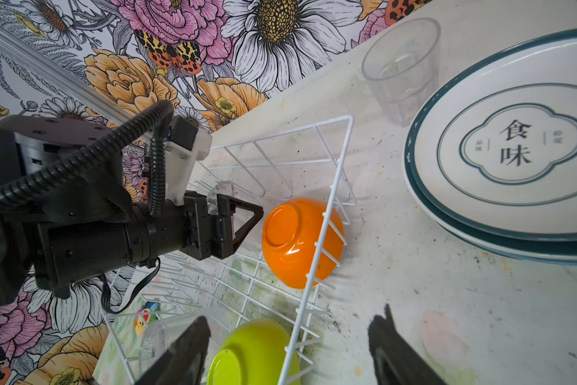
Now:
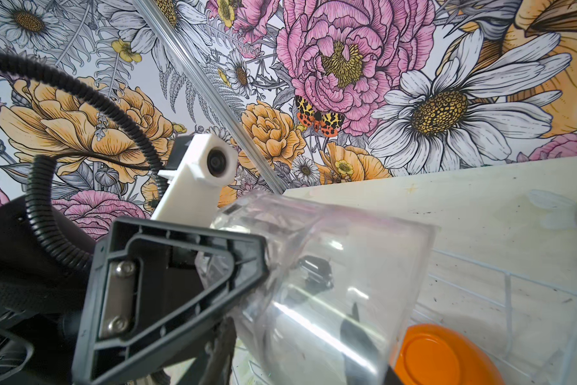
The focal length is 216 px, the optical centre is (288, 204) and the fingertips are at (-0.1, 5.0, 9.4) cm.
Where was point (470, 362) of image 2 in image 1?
[308, 210]
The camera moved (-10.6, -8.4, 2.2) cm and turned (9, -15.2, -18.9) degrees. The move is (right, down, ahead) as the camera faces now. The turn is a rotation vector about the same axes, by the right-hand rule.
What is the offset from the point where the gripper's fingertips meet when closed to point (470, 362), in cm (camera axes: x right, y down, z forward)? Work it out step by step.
Same point in image 1: (308, 210)
Lens distortion: small
Corrected for the turn = (308, 210) rotated by (-9, 15.2, 18.9) degrees = (359, 262)
Disparity in x = 359 - 470 = -111 px
Pixels from centre = 359 - 288 = 71 px
Depth = (focal length · move right - pixels from centre · move ahead) / disparity = (216 · (-10.6) - 71 · 2.2) / (-111) = (-2289.6 - 156.2) / (-111) = -2445.8 / (-111) = 22.0 cm
Right of the camera ≈ 18.7 cm
Down from the camera ≈ 15.0 cm
Offset = (right, down, depth) - fingertips = (18.7, 15.0, 22.0) - (-0.1, 5.0, 9.4) = (18.8, 10.0, 12.6) cm
Is that point where the fingertips would close? no
